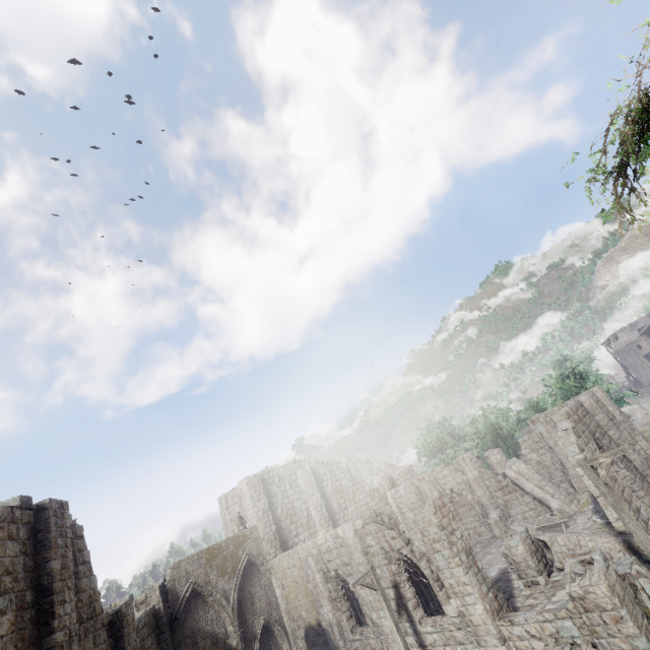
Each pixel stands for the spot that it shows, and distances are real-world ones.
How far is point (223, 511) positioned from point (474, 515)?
2148 centimetres

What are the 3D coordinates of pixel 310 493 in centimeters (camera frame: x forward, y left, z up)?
(2833, 128, -1465)

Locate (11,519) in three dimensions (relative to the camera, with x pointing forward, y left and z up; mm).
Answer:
(10281, 9912, -6153)

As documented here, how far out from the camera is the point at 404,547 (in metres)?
15.7

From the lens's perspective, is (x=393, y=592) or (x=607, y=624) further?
(x=393, y=592)

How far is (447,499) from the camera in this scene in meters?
28.9

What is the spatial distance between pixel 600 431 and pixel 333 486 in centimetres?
2113

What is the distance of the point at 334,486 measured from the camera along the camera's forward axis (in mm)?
30547

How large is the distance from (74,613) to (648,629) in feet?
60.6

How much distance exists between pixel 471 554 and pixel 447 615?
9.64 feet

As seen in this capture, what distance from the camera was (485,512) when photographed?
2630cm

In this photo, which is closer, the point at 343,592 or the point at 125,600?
the point at 125,600

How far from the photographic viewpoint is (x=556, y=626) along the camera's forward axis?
11.3 m

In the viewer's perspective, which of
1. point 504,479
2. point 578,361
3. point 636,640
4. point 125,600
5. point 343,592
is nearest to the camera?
point 636,640

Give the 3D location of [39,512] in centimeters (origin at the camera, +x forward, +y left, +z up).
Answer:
(1146, 1008, -661)

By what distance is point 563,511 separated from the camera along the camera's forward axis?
874 inches

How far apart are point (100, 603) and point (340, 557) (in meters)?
11.6

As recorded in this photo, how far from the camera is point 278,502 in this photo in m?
26.7

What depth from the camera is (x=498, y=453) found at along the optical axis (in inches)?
1201

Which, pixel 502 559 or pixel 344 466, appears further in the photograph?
pixel 344 466

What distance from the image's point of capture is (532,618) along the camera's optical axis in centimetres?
1180

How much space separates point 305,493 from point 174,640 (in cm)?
1260

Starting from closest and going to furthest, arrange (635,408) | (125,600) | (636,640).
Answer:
1. (636,640)
2. (125,600)
3. (635,408)
